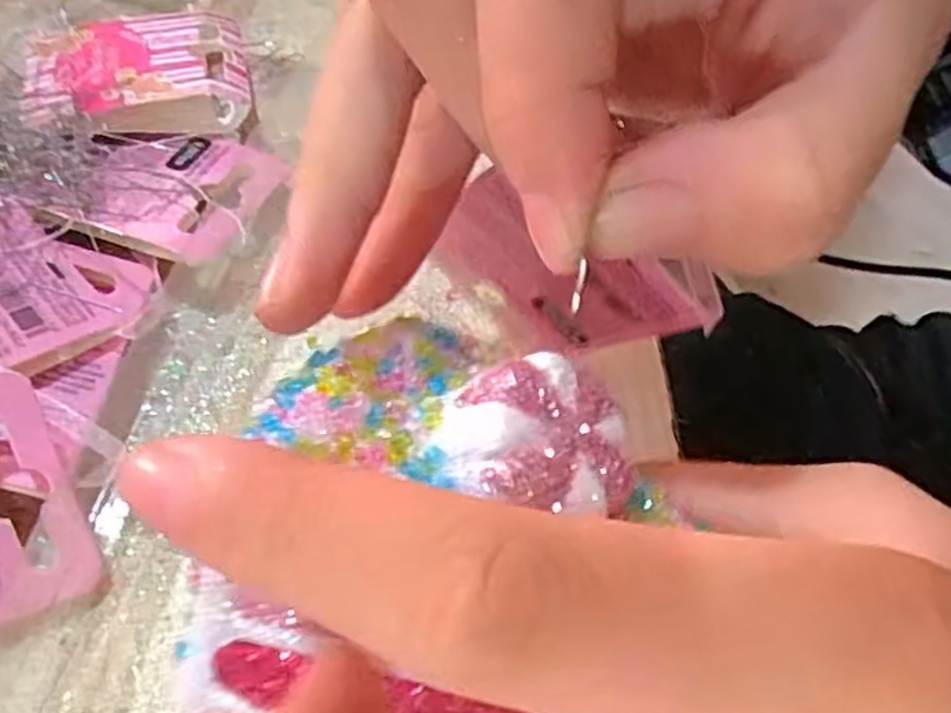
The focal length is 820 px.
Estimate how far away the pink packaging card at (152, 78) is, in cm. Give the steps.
Endpoints: (26, 71), (250, 71)
Actual size ≈ 6.1 cm
Size in pixels = 250 - 26 = 224 px
Depth = focal length * actual size / size in pixels = 820 * 6.1 / 224 = 22.3 cm
